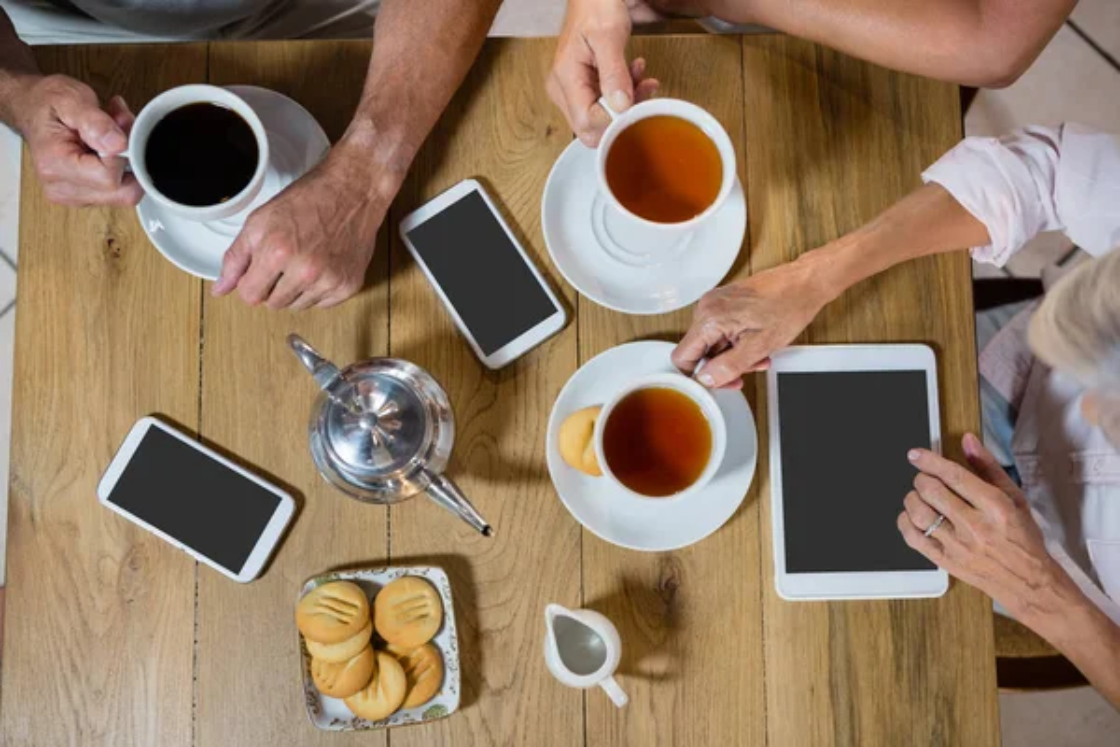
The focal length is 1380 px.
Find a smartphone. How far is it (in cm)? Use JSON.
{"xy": [196, 499], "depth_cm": 105.3}
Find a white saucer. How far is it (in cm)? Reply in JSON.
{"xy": [631, 508], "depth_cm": 105.8}
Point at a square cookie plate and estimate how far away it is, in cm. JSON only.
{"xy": [441, 641], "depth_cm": 104.0}
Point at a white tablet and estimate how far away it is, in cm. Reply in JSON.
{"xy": [848, 469], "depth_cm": 107.5}
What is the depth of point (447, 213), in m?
1.082
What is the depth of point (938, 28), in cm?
106.0
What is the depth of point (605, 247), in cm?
107.7
